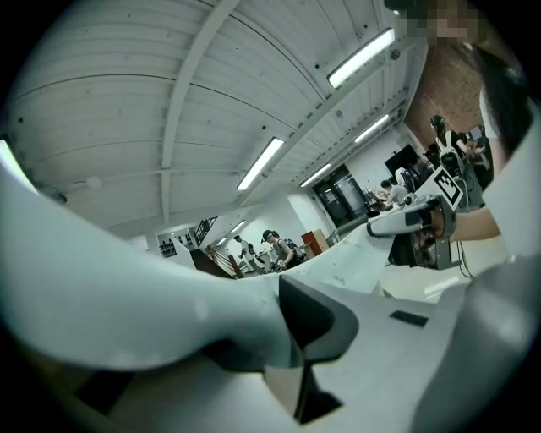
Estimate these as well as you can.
Q: Compare the depth of the spot at pixel [253, 147] and the spot at pixel [159, 163]; which is closer to the camera?
a: the spot at pixel [159, 163]
b: the spot at pixel [253, 147]
A: a: the spot at pixel [159, 163]
Q: Give the depth of the spot at pixel [360, 201] relative to the camera.
a: 4.5 meters
b: 2.8 meters
A: a: 4.5 meters
Q: The spot at pixel [217, 168] or the spot at pixel [184, 201]: which one is nearer the camera?
a: the spot at pixel [184, 201]
b: the spot at pixel [217, 168]
A: b: the spot at pixel [217, 168]
Q: Which one is more in the foreground, the spot at pixel [208, 194] or the spot at pixel [243, 130]?
a: the spot at pixel [208, 194]
b: the spot at pixel [243, 130]
A: b: the spot at pixel [243, 130]
Q: Between the spot at pixel [217, 168] and the spot at pixel [208, 194], how far is it?
a: 0.4 meters
b: 0.3 meters
c: 0.9 meters
d: 0.6 meters
A: c: 0.9 meters
